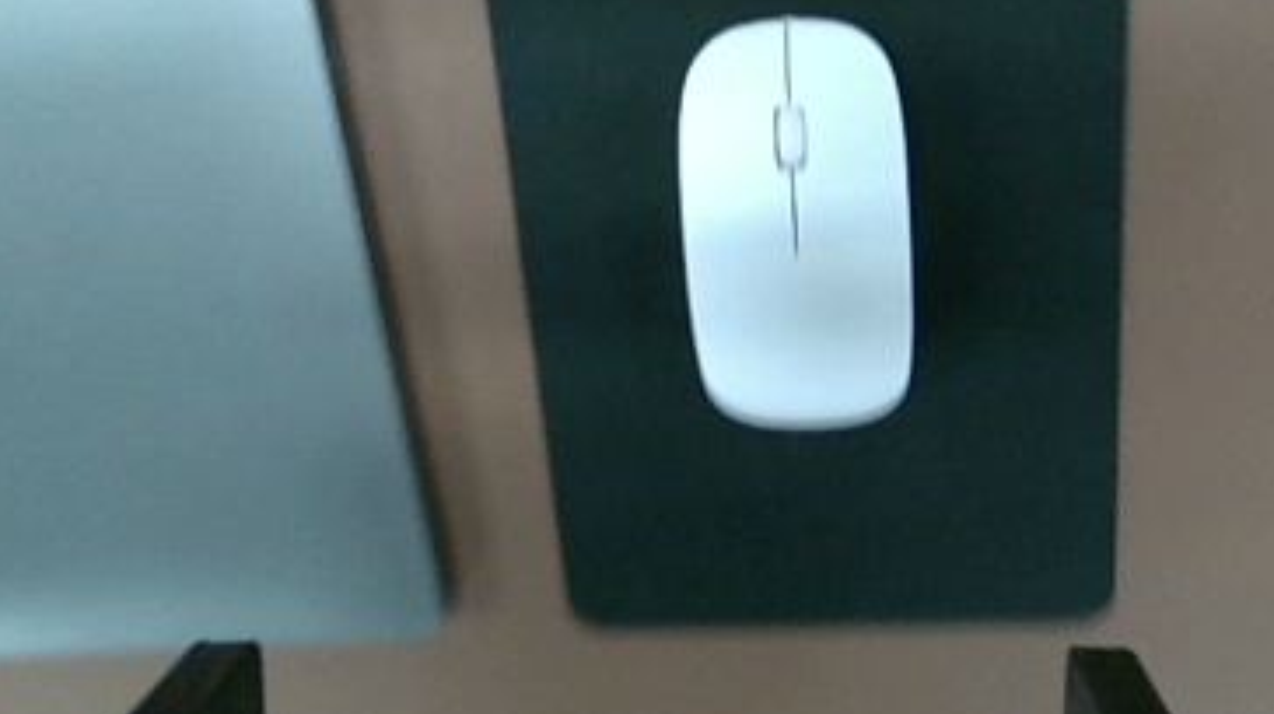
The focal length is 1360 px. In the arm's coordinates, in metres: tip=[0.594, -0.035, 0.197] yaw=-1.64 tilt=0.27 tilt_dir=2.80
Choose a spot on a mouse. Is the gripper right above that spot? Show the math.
Mouse: pixel (792, 113)
Where the gripper would land: (768, 141)
Offset right in the image ≈ 0.006 m
Offset up in the image ≈ 0.007 m
Image right, in the arm's axes = (cos(yaw), sin(yaw)) = (cos(-1.64), sin(-1.64)) = (-0.069, -0.998)
Image up, in the arm's axes = (-sin(yaw), cos(yaw)) = (0.998, -0.069)
Move = offset right × image right + offset up × image up = 0.006 × (-0.069, -0.998) + 0.007 × (0.998, -0.069) = (0.007, -0.006) m
Target = tip + move = (0.594, -0.035) + (0.007, -0.006) = (0.601, -0.041) m
Length of the move = √(0.007² + (-0.006)²) = 0.009 m
Lined up (within 0.02 m)? 0.009 < 0.02, so yes
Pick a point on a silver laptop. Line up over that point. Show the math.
Silver laptop: pixel (8, 344)
Where the gripper would land: (768, 141)
Offset right in the image ≈ -0.213 m
Offset up in the image ≈ -0.059 m
Image right, in the arm's axes = (cos(yaw), sin(yaw)) = (cos(-1.64), sin(-1.64)) = (-0.069, -0.998)
Image up, in the arm's axes = (-sin(yaw), cos(yaw)) = (0.998, -0.069)
Move = offset right × image right + offset up × image up = -0.213 × (-0.069, -0.998) + (-0.059) × (0.998, -0.069) = (-0.044, 0.217) m
Target = tip + move = (0.594, -0.035) + (-0.044, 0.217) = (0.550, 0.182) m
Length of the move = √((-0.044)² + 0.217²) = 0.221 m
Lined up already (within 0.02 m)? 0.221 ≥ 0.02, so no
